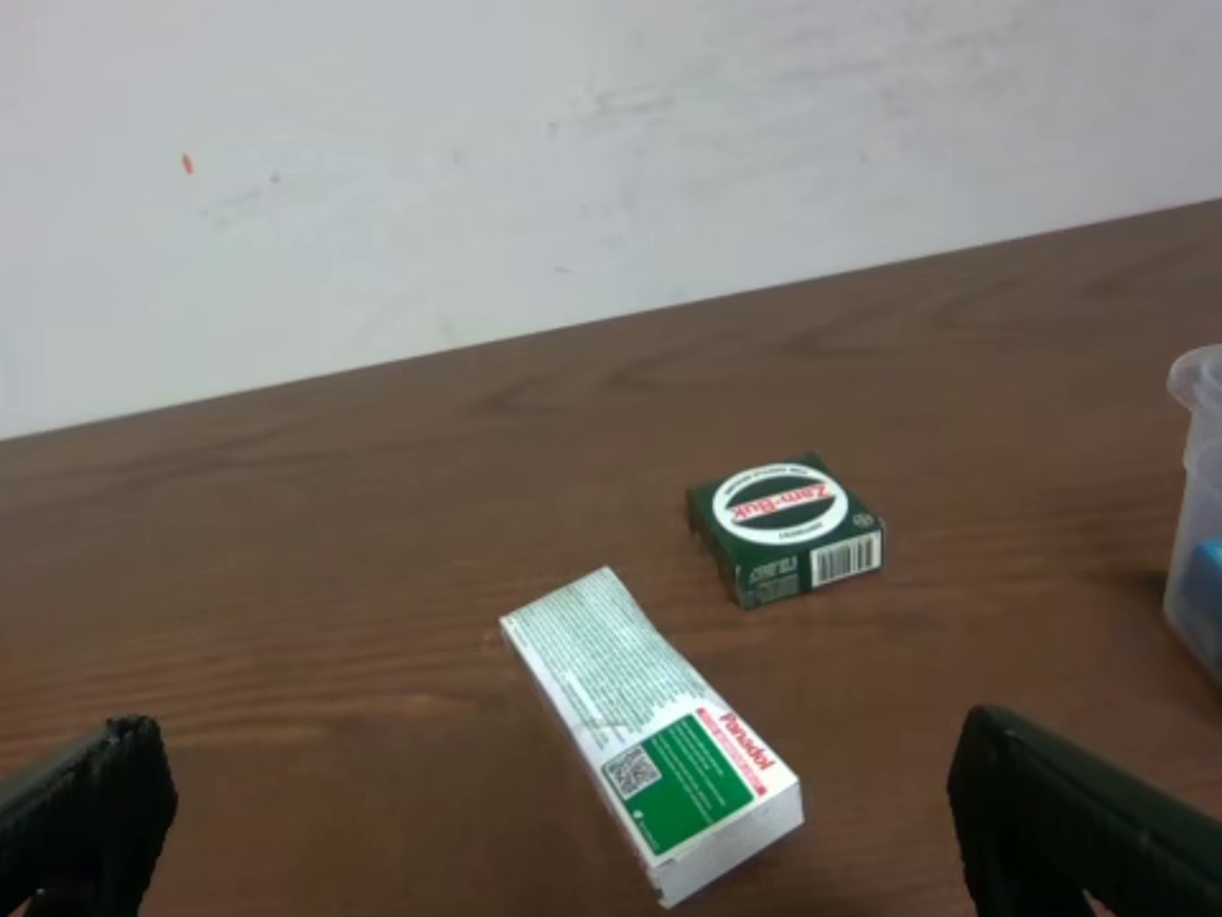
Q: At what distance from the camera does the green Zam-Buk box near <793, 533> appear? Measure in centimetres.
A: 33.5 cm
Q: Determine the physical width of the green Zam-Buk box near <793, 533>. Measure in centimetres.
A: 6.5 cm
